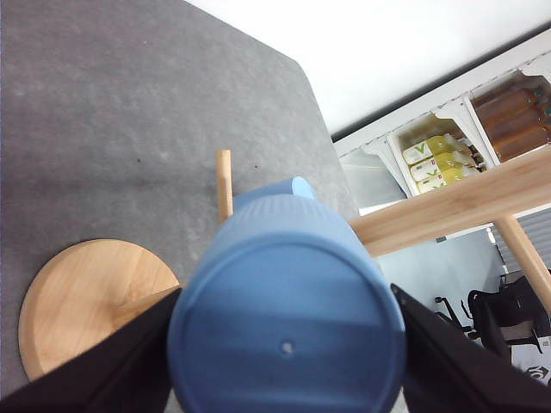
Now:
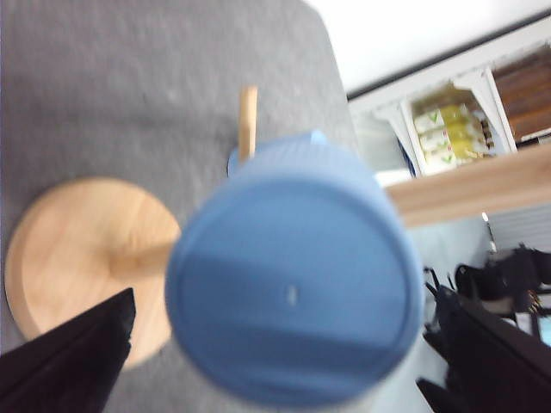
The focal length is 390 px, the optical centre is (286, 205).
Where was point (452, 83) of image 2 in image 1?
[434, 115]
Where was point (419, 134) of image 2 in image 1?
[409, 165]
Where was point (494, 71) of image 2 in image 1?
[473, 100]
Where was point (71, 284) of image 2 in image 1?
[77, 339]
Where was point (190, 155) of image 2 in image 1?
[184, 208]
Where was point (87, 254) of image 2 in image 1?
[91, 310]
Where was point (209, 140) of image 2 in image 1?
[201, 193]
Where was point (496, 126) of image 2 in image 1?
[481, 152]
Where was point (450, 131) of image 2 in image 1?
[438, 159]
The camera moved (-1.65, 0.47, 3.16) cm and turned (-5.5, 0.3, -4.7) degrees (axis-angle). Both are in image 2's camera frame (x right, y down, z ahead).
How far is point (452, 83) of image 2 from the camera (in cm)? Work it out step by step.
Same point in image 1: (434, 115)
Lens distortion: small
Without the rotation = (434, 115) rotated by (5.5, -0.3, 4.7) degrees = (444, 88)
Parallax in x = 444 - 452 = -8 px, too small to triangulate
Depth ≈ 151.7 cm
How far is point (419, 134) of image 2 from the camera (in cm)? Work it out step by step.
Same point in image 1: (409, 165)
Lens distortion: small
Without the rotation = (409, 165) rotated by (5.5, -0.3, 4.7) degrees = (413, 137)
Parallax in x = 413 - 419 = -6 px, too small to triangulate
Depth ≈ 164.2 cm
